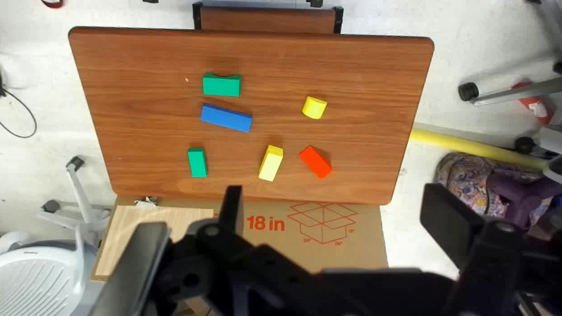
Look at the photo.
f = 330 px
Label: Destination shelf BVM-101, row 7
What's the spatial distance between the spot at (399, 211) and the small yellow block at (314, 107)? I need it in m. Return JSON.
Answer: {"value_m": 1.34}
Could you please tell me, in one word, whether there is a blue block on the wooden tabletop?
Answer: Yes
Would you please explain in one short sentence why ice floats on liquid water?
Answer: Ice floats because it is less dense than liquid water.
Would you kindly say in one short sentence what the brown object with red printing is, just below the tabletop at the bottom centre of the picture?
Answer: It is a cardboard box.
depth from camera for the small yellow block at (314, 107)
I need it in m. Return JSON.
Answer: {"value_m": 0.58}
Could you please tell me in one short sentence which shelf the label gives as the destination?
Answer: The destination is shelf BVM-101.
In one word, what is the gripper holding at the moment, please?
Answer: Nothing
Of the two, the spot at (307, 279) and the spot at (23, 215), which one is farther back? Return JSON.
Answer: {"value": "spot at (23, 215)"}
